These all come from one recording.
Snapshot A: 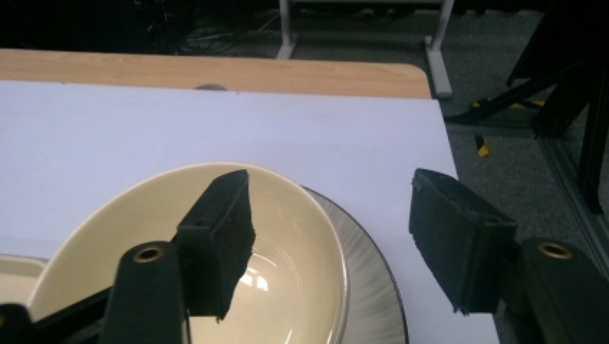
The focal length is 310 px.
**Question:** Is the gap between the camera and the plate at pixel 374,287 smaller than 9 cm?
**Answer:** no

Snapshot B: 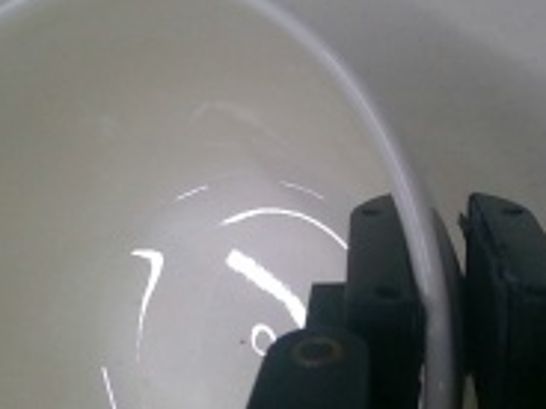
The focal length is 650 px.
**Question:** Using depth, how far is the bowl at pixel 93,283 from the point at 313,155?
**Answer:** about 7.2 cm

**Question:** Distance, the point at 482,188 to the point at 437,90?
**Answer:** about 2.6 cm

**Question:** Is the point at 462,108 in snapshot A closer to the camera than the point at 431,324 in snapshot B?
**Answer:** no

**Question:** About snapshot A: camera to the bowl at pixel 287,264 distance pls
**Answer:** about 17.6 cm

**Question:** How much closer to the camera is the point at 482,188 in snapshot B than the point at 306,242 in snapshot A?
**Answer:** 2.3 cm

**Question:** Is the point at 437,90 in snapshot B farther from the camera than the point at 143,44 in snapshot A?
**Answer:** no

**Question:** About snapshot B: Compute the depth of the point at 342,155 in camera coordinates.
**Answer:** about 12.5 cm

